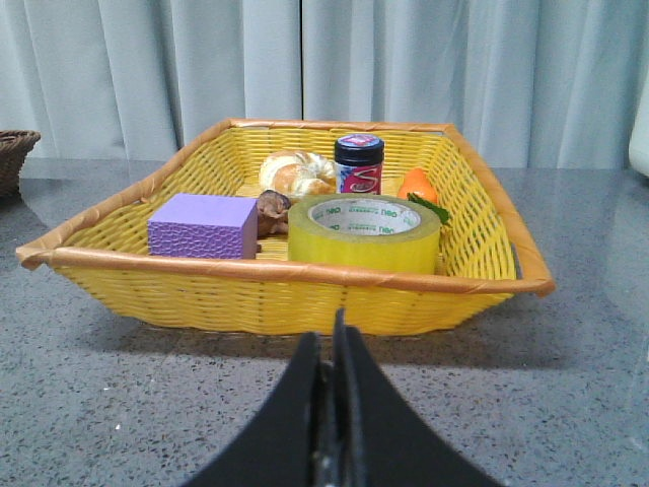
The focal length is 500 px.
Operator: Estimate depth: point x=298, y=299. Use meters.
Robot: about 0.287 m
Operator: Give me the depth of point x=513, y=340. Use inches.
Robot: about 12.2 in
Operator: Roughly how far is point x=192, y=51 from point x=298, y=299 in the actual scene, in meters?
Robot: about 0.565 m
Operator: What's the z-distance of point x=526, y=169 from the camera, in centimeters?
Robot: about 72.4 cm
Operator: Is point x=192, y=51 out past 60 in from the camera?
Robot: nope
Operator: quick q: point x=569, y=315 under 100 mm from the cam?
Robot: nope
